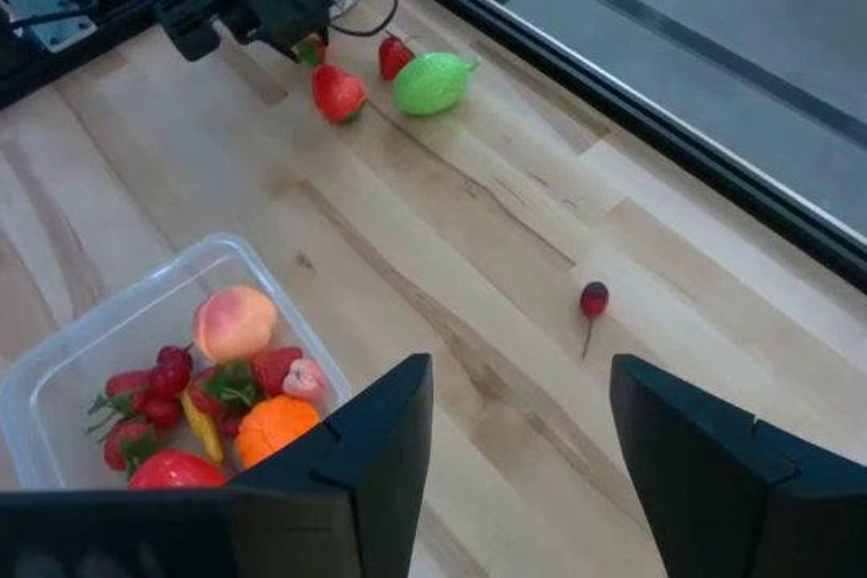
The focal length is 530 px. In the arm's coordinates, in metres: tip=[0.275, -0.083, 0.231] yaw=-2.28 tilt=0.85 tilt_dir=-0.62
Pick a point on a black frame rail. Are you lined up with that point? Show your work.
Black frame rail: pixel (699, 161)
Where the gripper would land if lowered straight down: (543, 499)
Error right in the picture ≈ 0.136 m
Error up in the picture ≈ 0.248 m
Picture right, in the arm's axes = (cos(yaw), sin(yaw)) = (cos(-2.28), sin(-2.28)) = (-0.651, -0.759)
Picture up, in the arm's axes = (-sin(yaw), cos(yaw)) = (0.759, -0.651)
Move = error right * picture right + error up * picture up = 0.136 * (-0.651, -0.759) + 0.248 * (0.759, -0.651) = (0.100, -0.265) m
New position = tip + move = (0.275, -0.083) + (0.100, -0.265) = (0.375, -0.348) m
Distance to move = sqrt(0.100^2 + (-0.265)^2) = 0.283 m
Lined up (within 0.02 m)? 0.283 >= 0.02, so no
